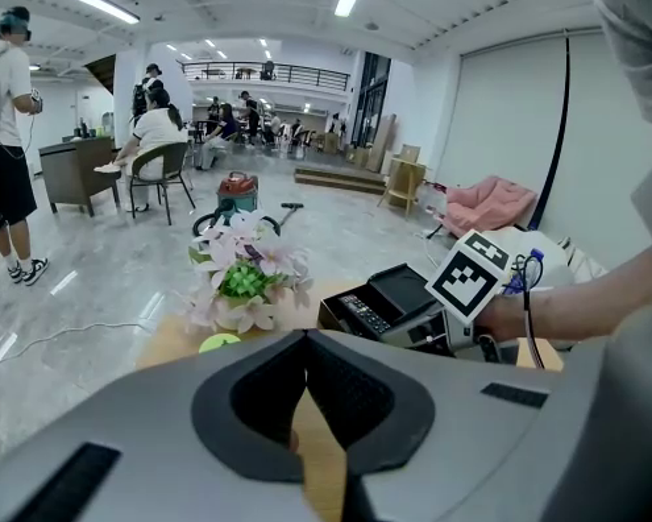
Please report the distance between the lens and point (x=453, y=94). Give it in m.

2.15

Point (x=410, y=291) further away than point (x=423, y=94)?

No

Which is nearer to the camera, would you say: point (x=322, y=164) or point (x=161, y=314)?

point (x=161, y=314)

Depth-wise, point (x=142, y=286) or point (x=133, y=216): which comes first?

point (x=142, y=286)

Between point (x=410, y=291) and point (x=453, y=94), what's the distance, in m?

3.54

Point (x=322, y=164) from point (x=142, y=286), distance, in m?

3.83

